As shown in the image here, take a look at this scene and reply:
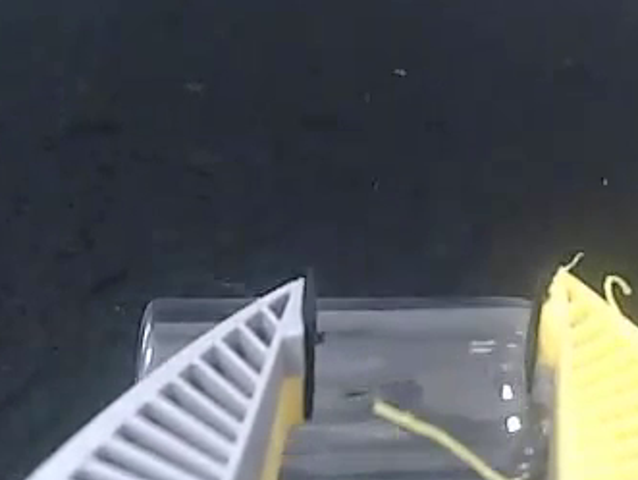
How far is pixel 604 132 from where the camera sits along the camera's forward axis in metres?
0.283

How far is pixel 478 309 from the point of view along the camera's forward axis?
0.235 m

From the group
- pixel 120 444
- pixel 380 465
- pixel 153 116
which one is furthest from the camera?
pixel 153 116

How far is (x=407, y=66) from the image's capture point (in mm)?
299

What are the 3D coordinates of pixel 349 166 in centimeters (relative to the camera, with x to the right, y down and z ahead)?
(0.9, -2.3, 26.9)

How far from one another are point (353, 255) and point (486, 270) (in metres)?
0.038

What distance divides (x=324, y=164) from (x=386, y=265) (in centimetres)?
4.1

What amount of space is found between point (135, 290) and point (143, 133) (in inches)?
2.28

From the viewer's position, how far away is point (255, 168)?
0.876 ft

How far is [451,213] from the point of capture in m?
0.260

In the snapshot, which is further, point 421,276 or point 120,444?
point 421,276

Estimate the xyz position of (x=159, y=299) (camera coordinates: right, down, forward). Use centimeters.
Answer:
(-4.2, 1.5, 23.7)

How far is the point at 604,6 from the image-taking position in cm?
32.6

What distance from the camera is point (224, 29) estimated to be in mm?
306

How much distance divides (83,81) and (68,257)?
7.0cm

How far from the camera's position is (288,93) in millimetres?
288

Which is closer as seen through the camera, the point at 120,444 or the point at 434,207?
the point at 120,444

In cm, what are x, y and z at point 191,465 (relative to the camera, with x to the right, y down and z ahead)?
(-1.4, 2.4, 9.8)

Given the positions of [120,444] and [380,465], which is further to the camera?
[380,465]

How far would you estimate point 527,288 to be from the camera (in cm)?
24.4

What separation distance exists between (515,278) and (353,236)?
48 mm

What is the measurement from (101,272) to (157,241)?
0.017 m

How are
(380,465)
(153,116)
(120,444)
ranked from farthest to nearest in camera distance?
(153,116)
(380,465)
(120,444)
